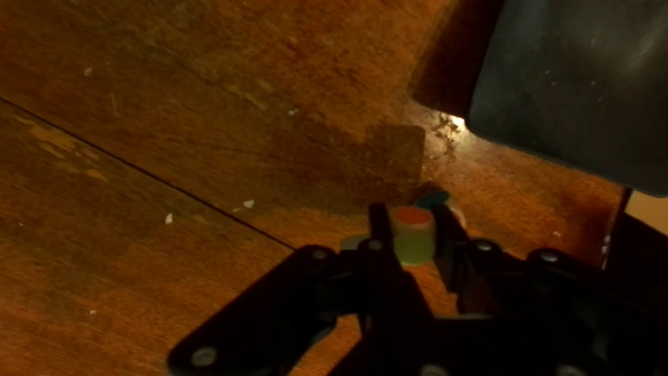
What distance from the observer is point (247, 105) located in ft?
0.558

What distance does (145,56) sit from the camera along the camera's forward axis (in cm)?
16.0

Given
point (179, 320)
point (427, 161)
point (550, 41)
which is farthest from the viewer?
point (179, 320)

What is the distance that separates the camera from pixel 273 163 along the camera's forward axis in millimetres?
180

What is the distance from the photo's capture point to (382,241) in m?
0.130

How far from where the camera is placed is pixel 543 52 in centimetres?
15.6

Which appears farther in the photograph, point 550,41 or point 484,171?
point 484,171

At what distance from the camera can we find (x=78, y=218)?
0.603 feet

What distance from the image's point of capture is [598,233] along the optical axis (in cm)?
20.8

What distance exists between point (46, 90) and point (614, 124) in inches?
9.47

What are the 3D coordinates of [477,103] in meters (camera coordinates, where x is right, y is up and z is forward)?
(0.053, 0.032, 0.144)

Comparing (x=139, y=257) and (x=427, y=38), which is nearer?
(x=427, y=38)

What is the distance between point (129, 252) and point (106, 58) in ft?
0.304

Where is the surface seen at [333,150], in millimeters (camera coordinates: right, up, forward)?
(-2, 18, 180)

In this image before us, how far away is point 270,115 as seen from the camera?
0.172 m

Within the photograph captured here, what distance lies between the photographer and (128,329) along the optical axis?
8.25 inches

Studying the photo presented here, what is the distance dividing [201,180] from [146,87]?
46mm

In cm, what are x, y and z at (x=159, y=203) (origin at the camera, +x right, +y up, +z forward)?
(-8.5, -0.7, 18.4)

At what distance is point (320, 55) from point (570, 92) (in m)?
0.108

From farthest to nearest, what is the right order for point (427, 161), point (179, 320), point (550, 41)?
point (179, 320) → point (427, 161) → point (550, 41)

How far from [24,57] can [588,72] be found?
235 millimetres

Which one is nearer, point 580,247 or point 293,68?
point 293,68

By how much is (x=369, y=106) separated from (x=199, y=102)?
75 mm
